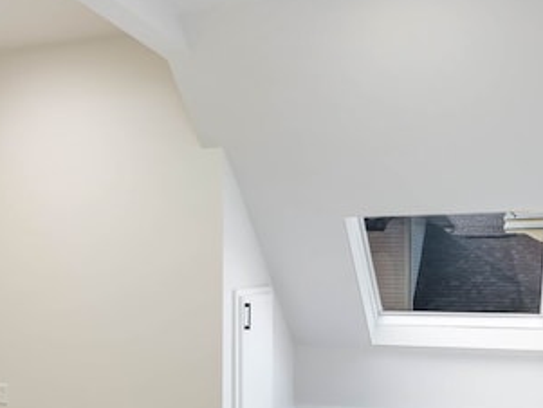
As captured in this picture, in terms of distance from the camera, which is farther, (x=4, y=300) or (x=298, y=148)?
(x=4, y=300)

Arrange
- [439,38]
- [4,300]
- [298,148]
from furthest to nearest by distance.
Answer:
1. [4,300]
2. [298,148]
3. [439,38]

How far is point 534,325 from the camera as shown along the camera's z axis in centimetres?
388

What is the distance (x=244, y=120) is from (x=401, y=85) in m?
0.87

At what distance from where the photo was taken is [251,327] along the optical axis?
3.62 meters

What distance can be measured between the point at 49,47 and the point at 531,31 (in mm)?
2815

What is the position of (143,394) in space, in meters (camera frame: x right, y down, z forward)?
(-0.76, 1.14, 3.55)

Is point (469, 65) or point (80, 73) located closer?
point (469, 65)

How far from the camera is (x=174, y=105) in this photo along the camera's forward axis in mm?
3589

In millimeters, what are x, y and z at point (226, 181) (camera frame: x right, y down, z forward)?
(-250, -118, 3494)

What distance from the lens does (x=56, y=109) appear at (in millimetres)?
3890

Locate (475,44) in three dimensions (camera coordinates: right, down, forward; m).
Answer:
(0.94, -0.72, 2.76)

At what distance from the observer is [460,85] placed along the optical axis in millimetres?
2876

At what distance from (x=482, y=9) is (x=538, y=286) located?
2.01m

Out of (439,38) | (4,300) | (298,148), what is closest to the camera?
(439,38)

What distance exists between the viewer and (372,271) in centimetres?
412

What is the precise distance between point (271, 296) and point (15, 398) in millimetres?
1767

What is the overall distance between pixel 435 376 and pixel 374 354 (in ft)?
1.49

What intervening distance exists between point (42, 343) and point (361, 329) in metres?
2.09

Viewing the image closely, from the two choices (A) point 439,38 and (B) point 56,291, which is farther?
(B) point 56,291

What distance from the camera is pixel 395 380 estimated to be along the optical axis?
4.12 metres

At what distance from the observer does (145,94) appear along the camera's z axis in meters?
3.67

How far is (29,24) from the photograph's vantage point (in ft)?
11.8
